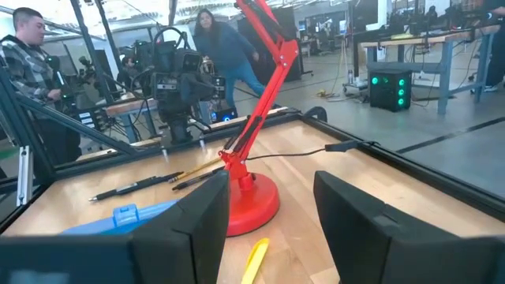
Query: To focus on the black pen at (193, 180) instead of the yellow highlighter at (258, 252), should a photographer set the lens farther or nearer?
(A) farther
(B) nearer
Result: A
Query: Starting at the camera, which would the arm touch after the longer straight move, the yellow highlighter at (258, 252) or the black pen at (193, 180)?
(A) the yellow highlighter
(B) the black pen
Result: B
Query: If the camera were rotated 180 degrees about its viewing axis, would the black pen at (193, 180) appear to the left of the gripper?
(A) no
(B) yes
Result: A
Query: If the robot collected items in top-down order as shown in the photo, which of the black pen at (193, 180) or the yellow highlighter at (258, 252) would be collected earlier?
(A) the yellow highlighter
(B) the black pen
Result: B
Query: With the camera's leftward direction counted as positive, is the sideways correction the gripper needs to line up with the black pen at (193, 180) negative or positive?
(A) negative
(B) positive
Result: B
